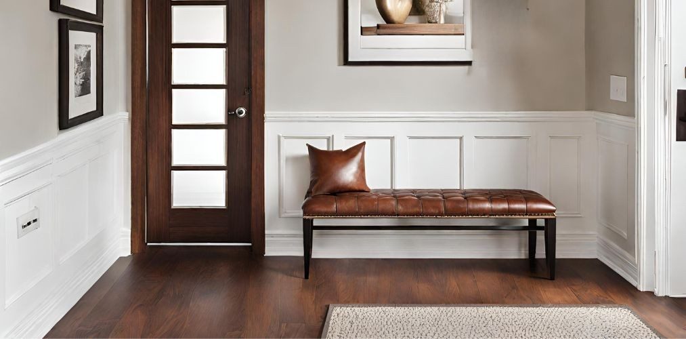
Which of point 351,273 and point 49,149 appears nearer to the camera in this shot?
point 49,149

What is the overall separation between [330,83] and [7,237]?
7.52 feet

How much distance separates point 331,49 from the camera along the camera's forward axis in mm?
4570

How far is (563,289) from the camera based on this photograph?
12.9 feet

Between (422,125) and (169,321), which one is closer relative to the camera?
(169,321)

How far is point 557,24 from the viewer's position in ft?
14.9

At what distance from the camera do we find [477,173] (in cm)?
464

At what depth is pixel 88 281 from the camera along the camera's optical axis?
3975 mm

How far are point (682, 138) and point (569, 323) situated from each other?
3.92 feet

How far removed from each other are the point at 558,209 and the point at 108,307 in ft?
9.38

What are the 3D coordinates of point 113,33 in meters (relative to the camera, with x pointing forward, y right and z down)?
(4.51, -1.47, -0.87)

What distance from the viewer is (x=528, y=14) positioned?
454cm

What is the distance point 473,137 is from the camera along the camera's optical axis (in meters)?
4.62

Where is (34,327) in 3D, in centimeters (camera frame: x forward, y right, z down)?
(316, -139, 71)

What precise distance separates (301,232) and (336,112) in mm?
826

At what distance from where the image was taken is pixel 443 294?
152 inches

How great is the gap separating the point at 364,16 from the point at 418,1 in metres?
0.36

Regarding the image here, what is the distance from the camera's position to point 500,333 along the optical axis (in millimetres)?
3219

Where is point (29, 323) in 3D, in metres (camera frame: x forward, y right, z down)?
(3.12, -1.39, 0.68)

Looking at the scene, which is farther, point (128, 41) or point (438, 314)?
point (128, 41)

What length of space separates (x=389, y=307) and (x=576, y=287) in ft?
3.80
